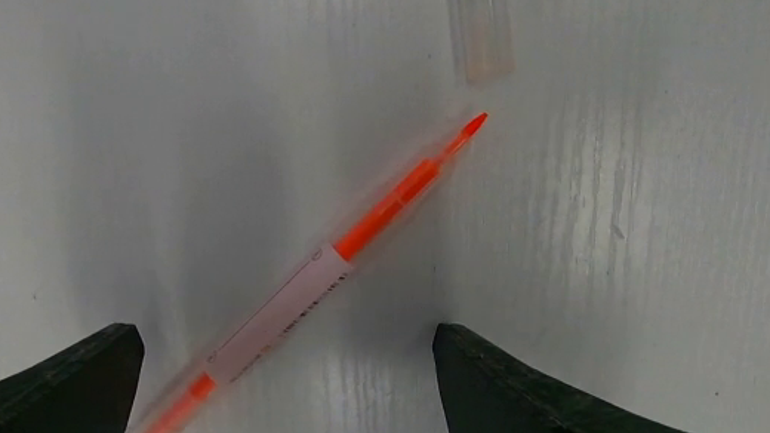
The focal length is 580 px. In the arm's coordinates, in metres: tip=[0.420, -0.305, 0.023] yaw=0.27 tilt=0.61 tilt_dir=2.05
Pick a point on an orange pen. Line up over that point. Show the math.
Orange pen: at (327, 267)
Going straight down, the gripper lands at: (286, 330)
Gap right in the picture ~ 0.011 m
Gap up in the picture ~ 0.018 m
Picture right, in the arm's axes = (cos(yaw), sin(yaw)) = (cos(0.27), sin(0.27)) = (0.964, 0.267)
Picture up, in the arm's axes = (-sin(yaw), cos(yaw)) = (-0.267, 0.964)
Move = gap right * picture right + gap up * picture up = 0.011 * (0.964, 0.267) + 0.018 * (-0.267, 0.964) = (0.006, 0.020) m
Target = tip + move = (0.420, -0.305) + (0.006, 0.020) = (0.426, -0.285) m
Distance to move = sqrt(0.006**2 + 0.020**2) = 0.021 m
Lined up before moving (within 0.02 m)? 0.021 >= 0.02, so no
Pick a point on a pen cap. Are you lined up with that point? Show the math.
Pen cap: at (479, 20)
Going straight down, the gripper lands at: (286, 330)
Gap right in the picture ~ 0.043 m
Gap up in the picture ~ 0.074 m
Picture right, in the arm's axes = (cos(yaw), sin(yaw)) = (cos(0.27), sin(0.27)) = (0.964, 0.267)
Picture up, in the arm's axes = (-sin(yaw), cos(yaw)) = (-0.267, 0.964)
Move = gap right * picture right + gap up * picture up = 0.043 * (0.964, 0.267) + 0.074 * (-0.267, 0.964) = (0.022, 0.083) m
Target = tip + move = (0.420, -0.305) + (0.022, 0.083) = (0.442, -0.222) m
Distance to move = sqrt(0.022**2 + 0.083**2) = 0.086 m
Lined up (within 0.02 m)? 0.086 >= 0.02, so no
